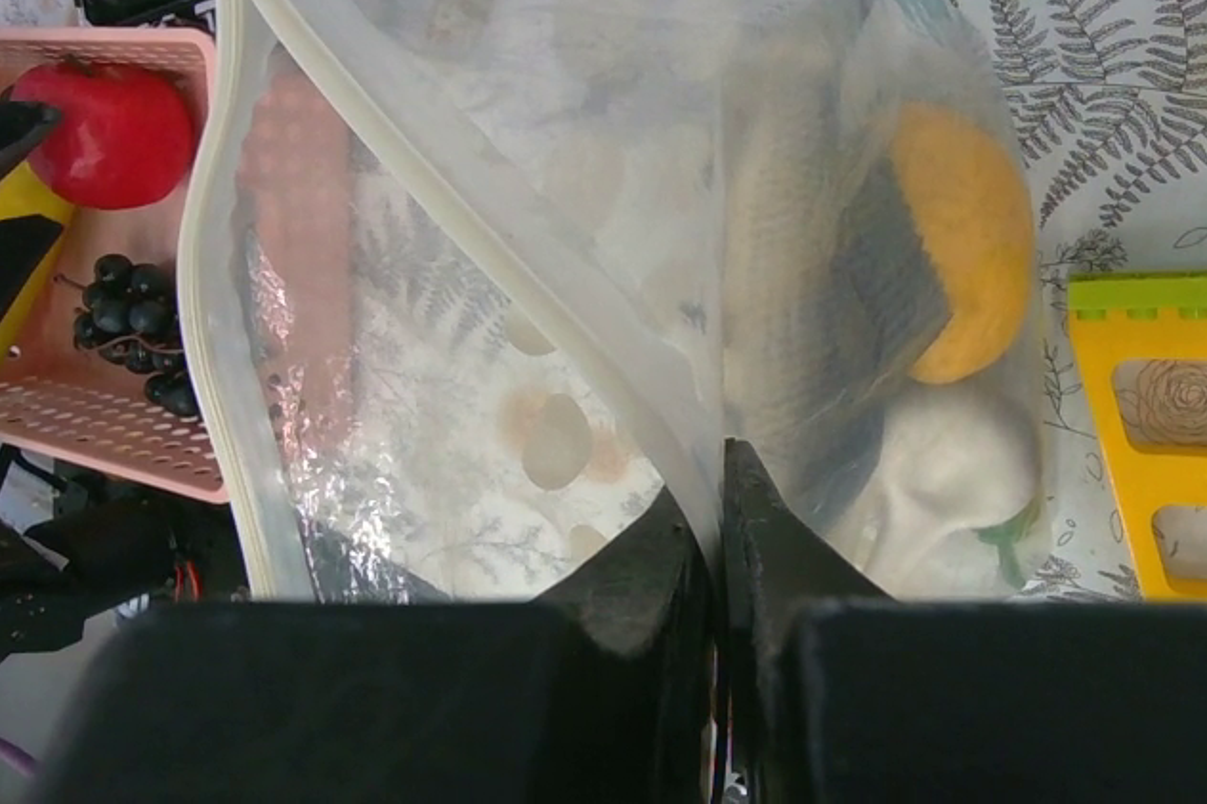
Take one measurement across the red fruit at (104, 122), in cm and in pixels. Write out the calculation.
True size ≈ 7.2 cm
Opposite edges: (104, 65), (104, 209)
Apparent size = 209 - 65 = 144 px
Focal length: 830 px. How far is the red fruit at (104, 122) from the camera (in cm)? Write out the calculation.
Depth = focal length · true size / apparent size = 830 · 7.2 / 144 = 41.5 cm
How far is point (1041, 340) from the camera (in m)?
0.313
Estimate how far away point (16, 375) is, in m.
0.500
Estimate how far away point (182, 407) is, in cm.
45.3
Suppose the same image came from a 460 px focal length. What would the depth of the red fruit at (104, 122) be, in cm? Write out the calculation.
Depth = focal length · true size / apparent size = 460 · 7.2 / 144 = 23.0 cm
